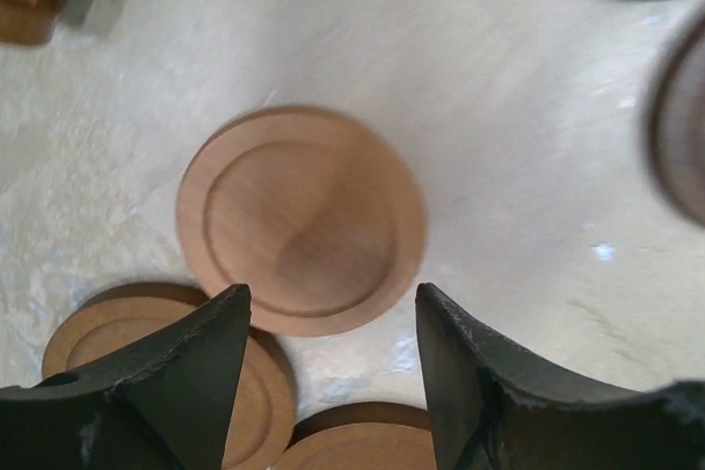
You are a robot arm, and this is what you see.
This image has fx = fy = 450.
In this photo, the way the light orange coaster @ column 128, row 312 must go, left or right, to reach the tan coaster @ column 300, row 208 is right.
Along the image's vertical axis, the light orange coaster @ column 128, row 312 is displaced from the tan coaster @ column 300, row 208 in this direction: down.
